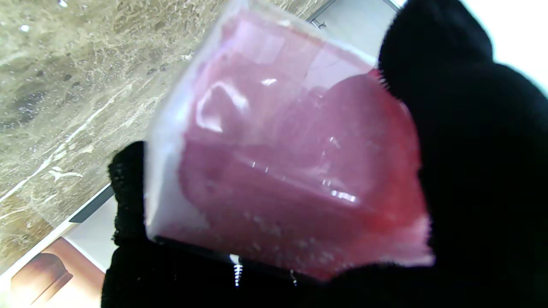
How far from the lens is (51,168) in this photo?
24.5 centimetres

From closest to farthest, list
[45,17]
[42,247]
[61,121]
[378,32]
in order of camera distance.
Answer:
[45,17] < [61,121] < [42,247] < [378,32]

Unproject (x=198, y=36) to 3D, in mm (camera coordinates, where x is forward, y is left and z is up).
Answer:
(276, 80, 138)

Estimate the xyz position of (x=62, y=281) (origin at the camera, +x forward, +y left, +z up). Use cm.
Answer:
(41.3, 36.6, -23.2)

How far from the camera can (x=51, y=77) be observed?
162 millimetres

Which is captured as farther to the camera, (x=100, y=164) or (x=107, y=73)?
(x=100, y=164)

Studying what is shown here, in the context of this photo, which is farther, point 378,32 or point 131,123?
point 378,32

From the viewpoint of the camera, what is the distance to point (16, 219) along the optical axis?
0.260m

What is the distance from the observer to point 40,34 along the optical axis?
5.30 inches

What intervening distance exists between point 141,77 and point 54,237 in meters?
0.365

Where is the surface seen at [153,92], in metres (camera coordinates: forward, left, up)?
(0.295, 0.142, 0.076)

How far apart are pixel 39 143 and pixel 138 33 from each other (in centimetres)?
13.0

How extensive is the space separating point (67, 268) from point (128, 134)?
306 mm

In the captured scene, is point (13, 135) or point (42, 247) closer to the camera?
point (13, 135)

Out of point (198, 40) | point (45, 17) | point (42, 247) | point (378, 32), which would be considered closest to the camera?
point (45, 17)

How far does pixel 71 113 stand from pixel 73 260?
373 millimetres

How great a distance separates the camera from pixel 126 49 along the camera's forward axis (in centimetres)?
20.1

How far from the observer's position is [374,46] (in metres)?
0.828

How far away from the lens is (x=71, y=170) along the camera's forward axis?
27.9 cm

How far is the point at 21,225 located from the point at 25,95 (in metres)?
0.224

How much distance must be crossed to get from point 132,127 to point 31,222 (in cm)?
17.4

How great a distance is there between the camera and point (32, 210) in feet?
0.902

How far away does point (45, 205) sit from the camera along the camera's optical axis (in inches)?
11.49
